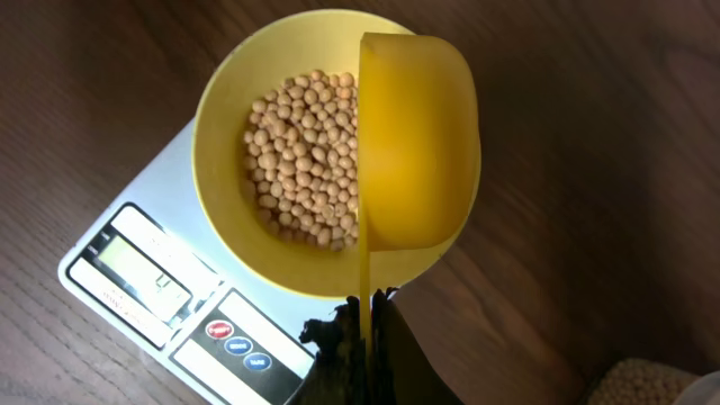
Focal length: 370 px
the pale-yellow bowl @ [287, 169] observed depth: 17.5 centimeters
line length the white scale @ [170, 297] to the surface at [431, 24]: 23.4 centimeters
lens-to-white scale @ [170, 297] distance: 20.2 centimeters
closer to camera (the surface at [588, 51] vs the bright yellow scoop @ [416, 140]): The bright yellow scoop @ [416, 140]
the surface at [235, 132] range from camera: 16.7 centimeters
deeper of the surface at [43, 84] and the surface at [285, 164]: The surface at [43, 84]
lens-to-surface at [431, 24] distance: 24.2 centimeters
